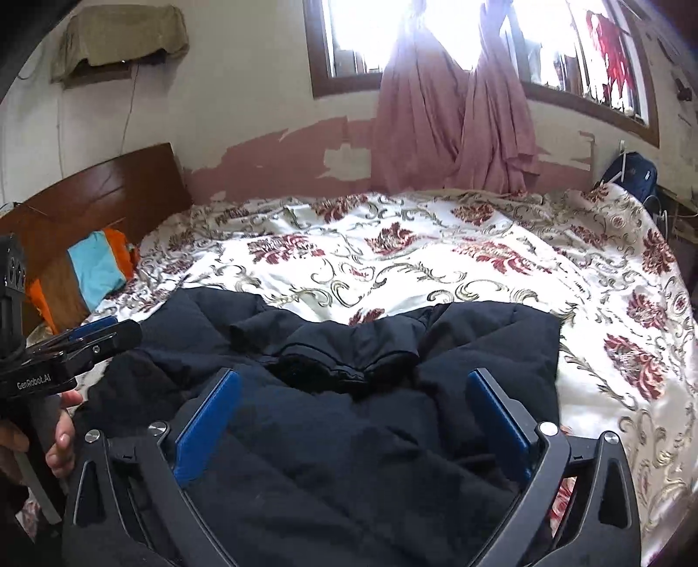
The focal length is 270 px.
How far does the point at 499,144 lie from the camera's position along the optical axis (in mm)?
782

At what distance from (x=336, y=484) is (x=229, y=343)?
228 mm

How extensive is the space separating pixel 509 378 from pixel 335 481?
0.482ft

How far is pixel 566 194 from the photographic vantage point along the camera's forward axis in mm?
748

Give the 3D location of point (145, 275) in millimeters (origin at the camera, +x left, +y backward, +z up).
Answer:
(737, -756, 71)

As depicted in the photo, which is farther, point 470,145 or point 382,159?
point 382,159

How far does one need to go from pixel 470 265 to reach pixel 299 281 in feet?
0.94

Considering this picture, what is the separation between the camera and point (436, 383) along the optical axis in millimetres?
209

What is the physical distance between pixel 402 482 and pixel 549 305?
0.29m

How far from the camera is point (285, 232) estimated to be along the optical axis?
84.8cm

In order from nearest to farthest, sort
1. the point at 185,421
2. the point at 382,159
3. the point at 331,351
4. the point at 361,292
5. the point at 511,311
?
the point at 185,421 → the point at 511,311 → the point at 331,351 → the point at 361,292 → the point at 382,159

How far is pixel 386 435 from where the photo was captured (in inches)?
7.19

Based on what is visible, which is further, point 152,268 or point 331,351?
point 152,268

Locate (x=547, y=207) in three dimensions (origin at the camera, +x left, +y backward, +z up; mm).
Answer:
(-709, -739, 314)

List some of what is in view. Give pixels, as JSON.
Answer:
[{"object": "wooden headboard", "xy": [100, 192]}]

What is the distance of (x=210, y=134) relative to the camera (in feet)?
3.57

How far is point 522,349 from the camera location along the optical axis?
0.617ft

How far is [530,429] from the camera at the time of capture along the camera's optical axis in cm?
6.4
